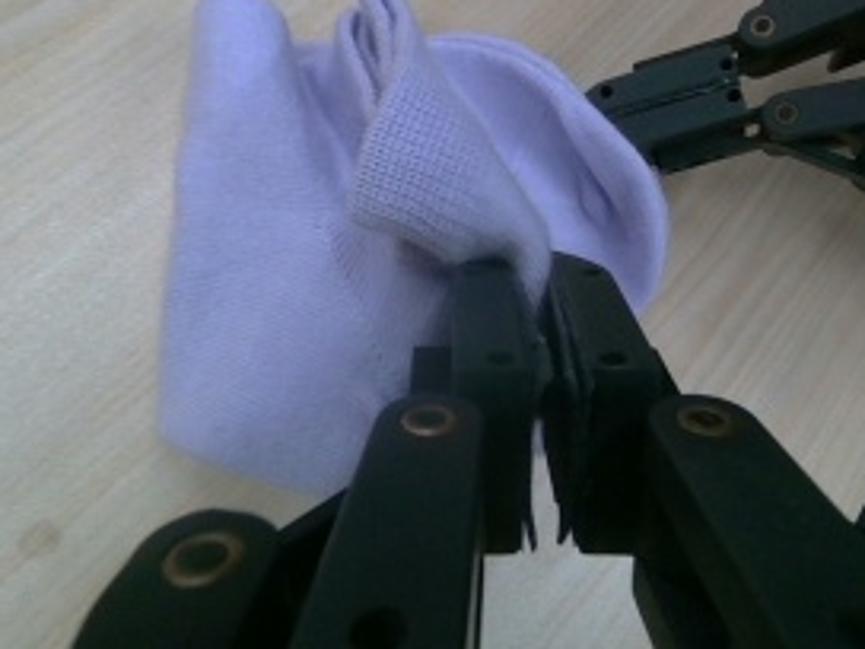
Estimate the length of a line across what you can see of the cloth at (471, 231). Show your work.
Real size ≈ 10.0 cm
Edge pixels: (178, 205), (662, 249)
Size in the image = √((662 − 178)² + (249 − 205)²) = 486 px
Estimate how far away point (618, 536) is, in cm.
8.0
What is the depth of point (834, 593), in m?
0.049
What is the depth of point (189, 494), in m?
0.127
